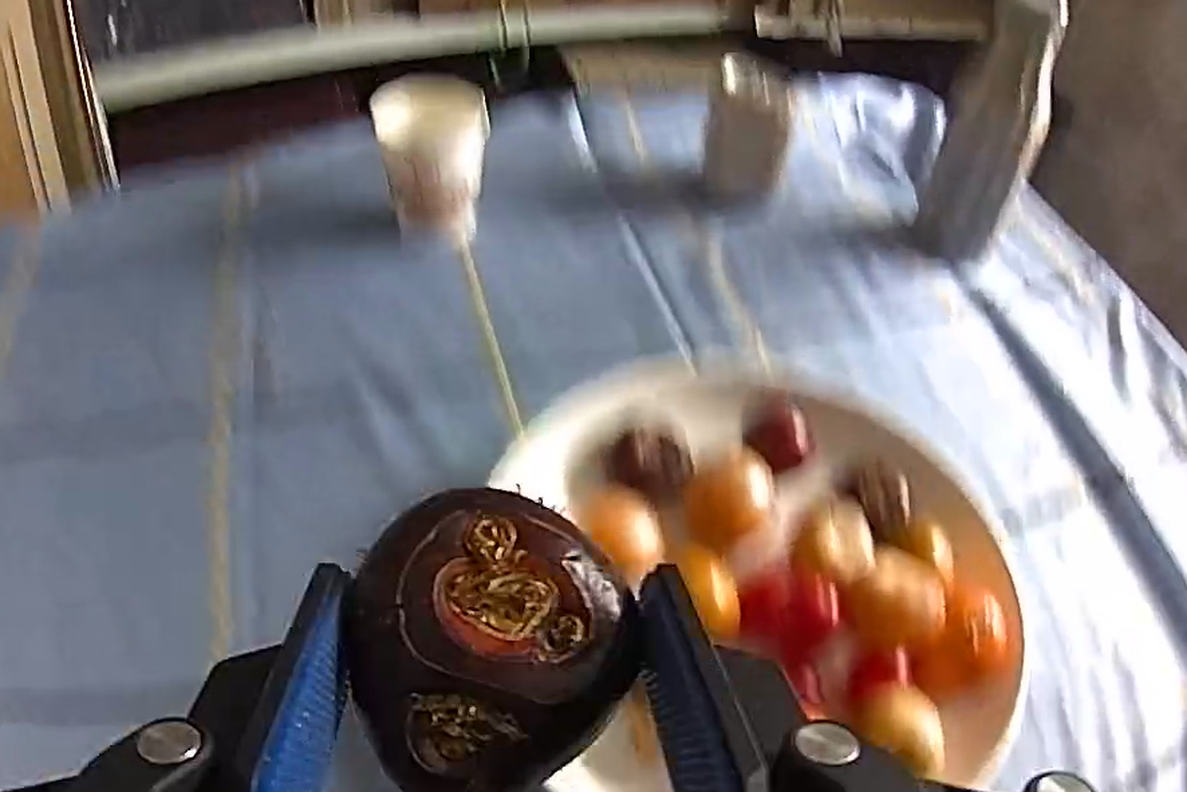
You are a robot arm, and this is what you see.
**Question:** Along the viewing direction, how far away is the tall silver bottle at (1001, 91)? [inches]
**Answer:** Looks like 17.6 in.

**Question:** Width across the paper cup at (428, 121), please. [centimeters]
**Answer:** I'd estimate 6.4 cm.

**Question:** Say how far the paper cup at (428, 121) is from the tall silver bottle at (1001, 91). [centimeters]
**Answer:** 38.9 cm

